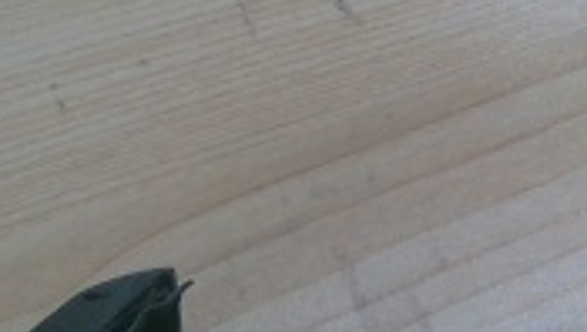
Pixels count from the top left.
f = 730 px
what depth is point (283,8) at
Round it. About 17 centimetres.
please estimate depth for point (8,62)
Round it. Approximately 17 centimetres.
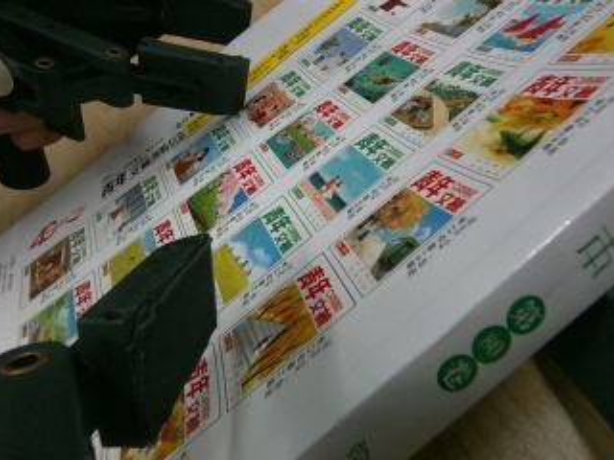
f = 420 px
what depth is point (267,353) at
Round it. About 9 centimetres.
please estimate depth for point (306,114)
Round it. Approximately 14 centimetres.
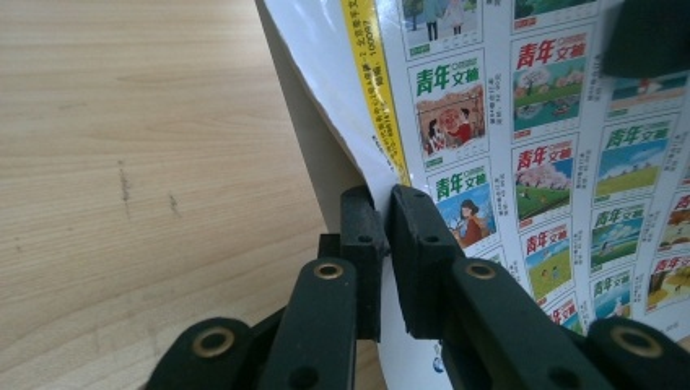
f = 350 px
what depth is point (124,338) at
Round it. About 14 centimetres.
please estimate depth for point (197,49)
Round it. Approximately 28 centimetres.
